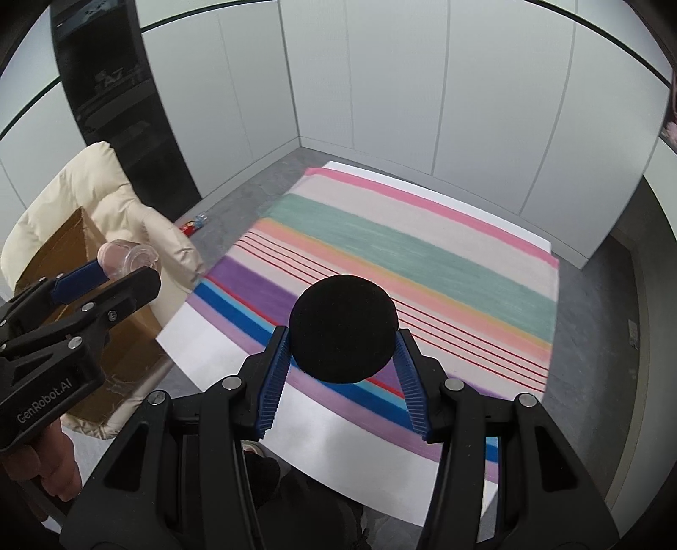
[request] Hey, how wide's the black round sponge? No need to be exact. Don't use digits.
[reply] five centimetres
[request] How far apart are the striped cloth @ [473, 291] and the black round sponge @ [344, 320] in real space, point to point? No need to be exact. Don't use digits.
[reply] thirty-three centimetres
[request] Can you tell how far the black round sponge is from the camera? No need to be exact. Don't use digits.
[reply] twelve centimetres
